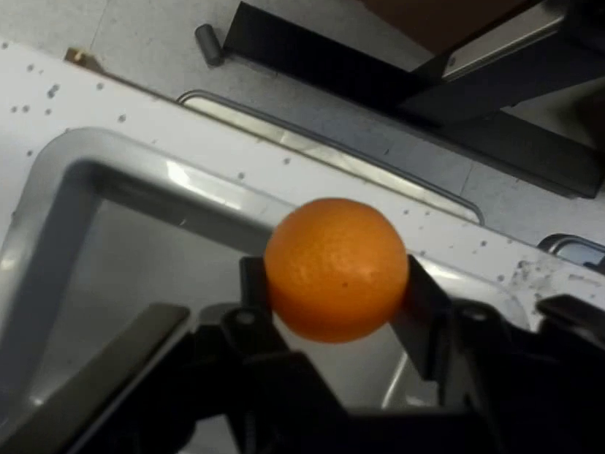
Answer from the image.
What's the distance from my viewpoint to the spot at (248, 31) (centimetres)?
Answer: 79.2
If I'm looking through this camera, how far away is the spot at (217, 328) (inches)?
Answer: 5.0
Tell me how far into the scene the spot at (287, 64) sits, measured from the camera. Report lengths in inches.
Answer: 31.7
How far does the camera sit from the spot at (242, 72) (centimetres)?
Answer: 80.3
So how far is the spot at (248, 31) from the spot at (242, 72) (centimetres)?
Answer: 6.0
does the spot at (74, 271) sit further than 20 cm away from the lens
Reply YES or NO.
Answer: YES.
